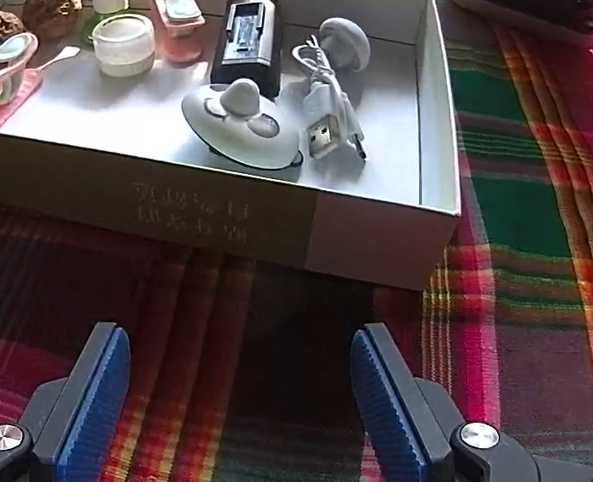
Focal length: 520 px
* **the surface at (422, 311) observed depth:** 0.15 m
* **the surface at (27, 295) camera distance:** 0.14 m
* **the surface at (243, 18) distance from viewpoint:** 0.21 m
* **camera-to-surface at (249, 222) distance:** 0.14 m
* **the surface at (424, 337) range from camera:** 0.15 m
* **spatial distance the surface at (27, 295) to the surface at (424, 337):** 0.12 m
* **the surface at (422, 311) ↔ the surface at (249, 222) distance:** 0.06 m
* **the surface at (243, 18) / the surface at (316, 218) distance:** 0.12 m
